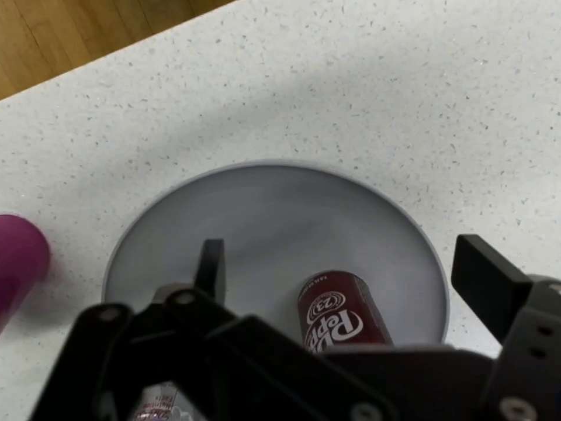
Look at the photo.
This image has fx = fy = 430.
The spot located at x=165, y=403 — depth?
Answer:
Roughly 26.3 centimetres.
what is distance of pixel x=375, y=100 to the camera
Answer:
Looks like 28.0 centimetres.
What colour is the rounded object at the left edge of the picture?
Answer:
It is a purplish pink, like magenta.
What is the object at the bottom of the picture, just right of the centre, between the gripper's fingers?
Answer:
It is a Dr Pepper can.
Say which is nearer to the lens: pixel x=368, y=278 or pixel x=243, y=78.
Answer:
Pixel x=243, y=78 is the nearer one.
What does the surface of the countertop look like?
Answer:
It is pale with small dark and tan speckles scattered over it.
